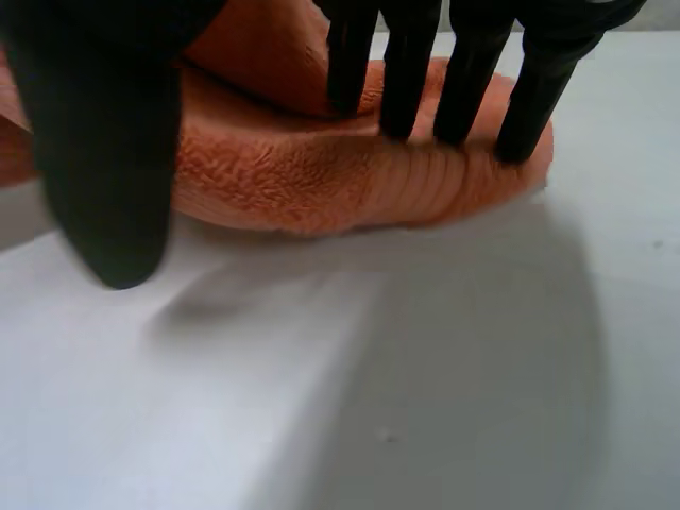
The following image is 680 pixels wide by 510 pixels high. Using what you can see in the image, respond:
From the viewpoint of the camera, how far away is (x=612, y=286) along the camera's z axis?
12.1cm

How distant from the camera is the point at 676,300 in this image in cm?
11.5
